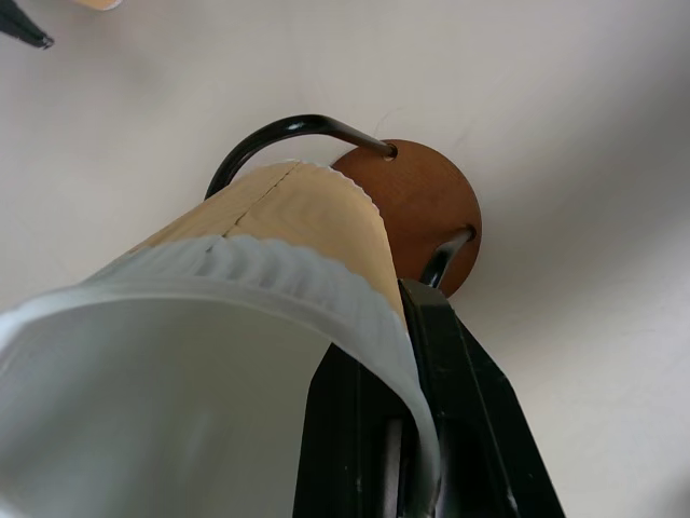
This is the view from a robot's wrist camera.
1. What is the distance between the camera and pixel 447,85, in inches? Tell me briefly.
Around 9.1 inches.
2. What's the straight distance from pixel 447,85 over to pixel 302,29, in inches? Tell me briefly.
Best guess: 3.7 inches.
3. Depth estimate for pixel 384,66, please. (in inches) Tell me briefly.
About 9.4 inches from the camera.
4. What's the camera depth reading for pixel 406,209, in inches? Tell me briefly.
9.4 inches from the camera.
5. Pixel 302,29 vs pixel 424,359: is the first one nearer the camera? Reply YES or NO.
NO
6. Depth of pixel 438,203 from the viewer, in inches? Answer in a sentence.
I'd estimate 9.2 inches.
7. Camera-to-pixel 372,56 range, in inches? Tell me briefly.
Roughly 9.5 inches from the viewpoint.
8. Based on this photo, what's the distance between pixel 438,203 and pixel 424,359, in inches? Tell me briefly.
Estimated: 7.0 inches.
